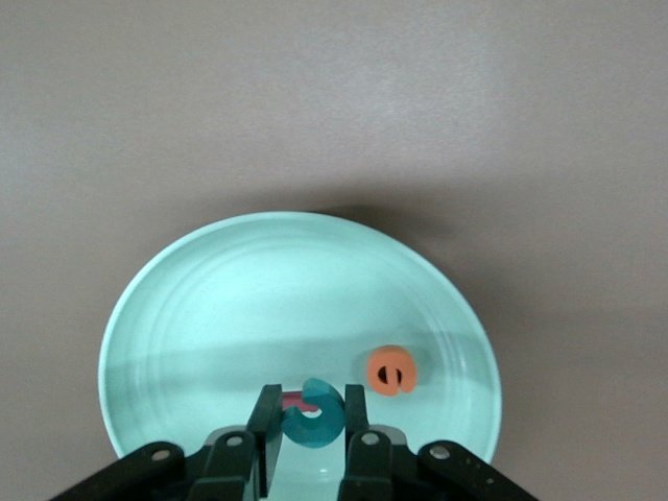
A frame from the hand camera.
Input: Locate a red letter and estimate the distance from the camera (mm).
Output: (295, 401), 153 millimetres
